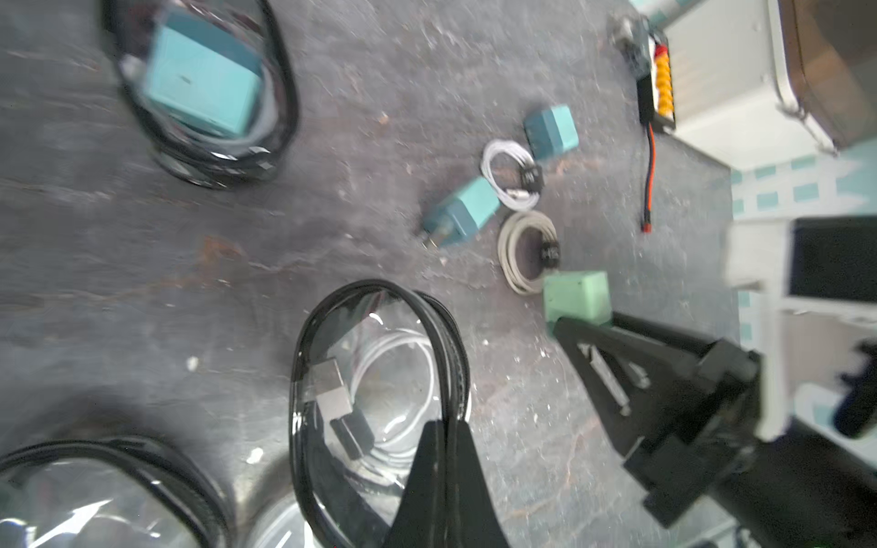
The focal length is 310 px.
Q1. Going by the image alone, is the black-rimmed oval pouch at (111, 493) on the right or the left of the greener charger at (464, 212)?
1. left
2. right
A1. 1. left

Q2. Based on the image, is the greener charger less than 10 millimeters across?
1. No
2. Yes
A2. 1. No

Q3. If the robot picked up the black-rimmed oval pouch, which way would it have to carry it in the image to reach the greener charger, down or up?
1. down
2. up
A3. 2. up

